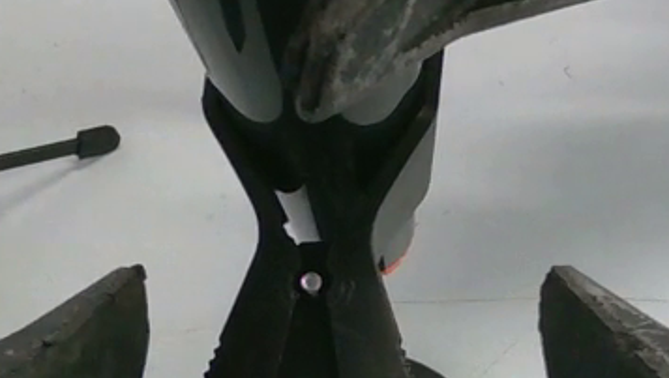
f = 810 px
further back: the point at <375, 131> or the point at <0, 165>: The point at <0, 165>
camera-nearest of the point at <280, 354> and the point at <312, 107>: The point at <312, 107>
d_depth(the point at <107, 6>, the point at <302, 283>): 33 cm
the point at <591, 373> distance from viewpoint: 12 cm
